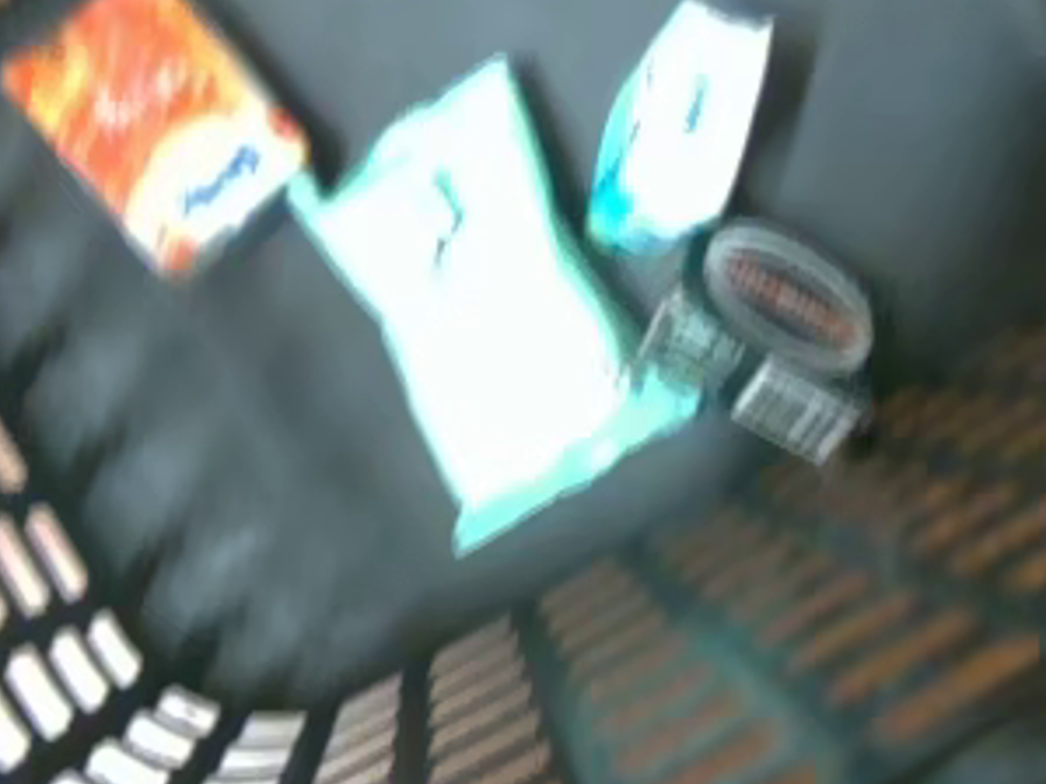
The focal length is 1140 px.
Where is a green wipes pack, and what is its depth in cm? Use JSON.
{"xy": [439, 229], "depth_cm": 32.1}
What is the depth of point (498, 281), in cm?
32.3
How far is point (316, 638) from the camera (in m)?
0.350
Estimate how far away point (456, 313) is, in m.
0.323
